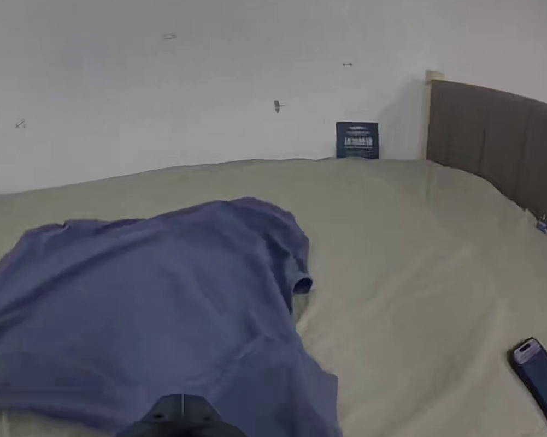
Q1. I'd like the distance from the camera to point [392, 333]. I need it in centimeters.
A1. It's roughly 35.1 cm from the lens.

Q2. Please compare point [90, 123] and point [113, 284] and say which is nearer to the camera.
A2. Point [113, 284] is nearer.

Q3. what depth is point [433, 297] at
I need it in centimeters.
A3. About 40.9 cm from the camera.

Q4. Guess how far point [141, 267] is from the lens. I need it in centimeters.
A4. Point [141, 267] sits about 43.2 cm away.

